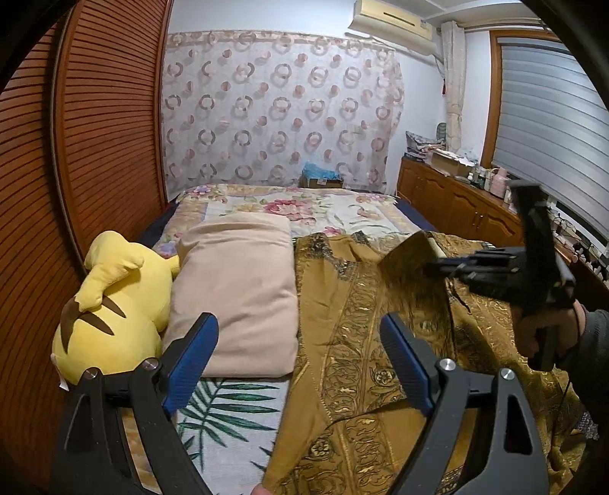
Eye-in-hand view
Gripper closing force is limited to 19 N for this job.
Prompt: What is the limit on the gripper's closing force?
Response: The gripper's closing force is limited to 19 N.

Prompt: Give me the depth of the yellow plush toy at (110, 312). Use m. Roughly is fine.
Response: 0.3

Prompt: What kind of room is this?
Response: A bedroom

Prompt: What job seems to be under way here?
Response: Handling or folding cloth

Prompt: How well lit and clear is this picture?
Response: The room is evenly and brightly lit and most of it is clear, though the device held on the right looks a bit blurred.

